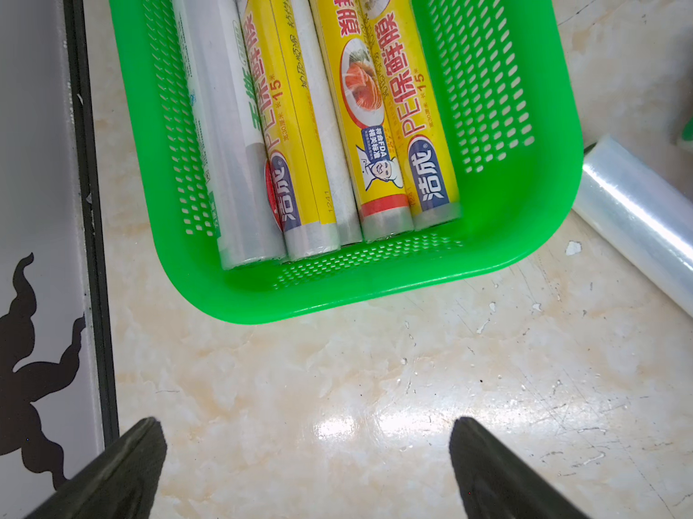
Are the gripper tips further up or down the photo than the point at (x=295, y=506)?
up
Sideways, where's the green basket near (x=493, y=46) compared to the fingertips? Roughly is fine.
right 0.13m
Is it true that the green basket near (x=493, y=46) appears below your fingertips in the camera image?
no
